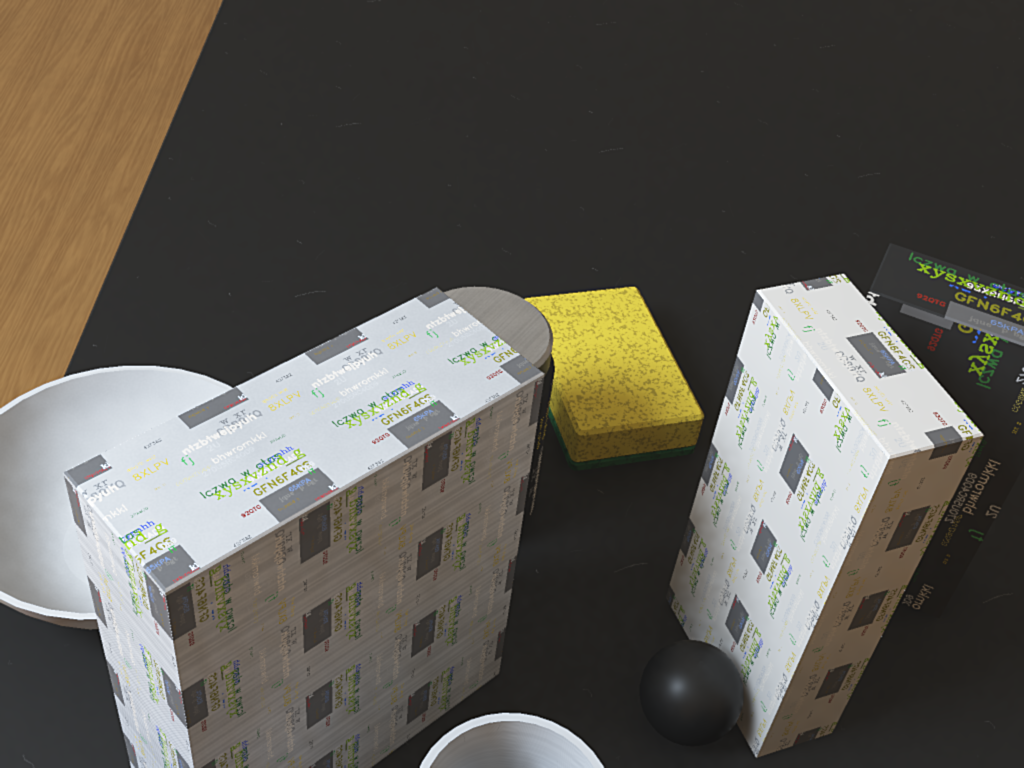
**Question:** Camera distance of the box at x=315, y=547?
**Answer:** Maybe 15.9 inches.

**Question:** The spot at x=508, y=154 — depth?
**Answer:** That's 34.7 inches.

**Question:** I'd like the distance from the camera to the sponge at x=615, y=382.
**Answer:** It's roughly 26.7 inches from the lens.

**Question:** Give me the range from the camera to the spot at x=525, y=582.
**Answer:** 24.1 inches, roughly.

**Question:** The spot at x=0, y=301 is further than the spot at x=389, y=679 by how much?
**Answer:** It's 48.9 inches deeper.

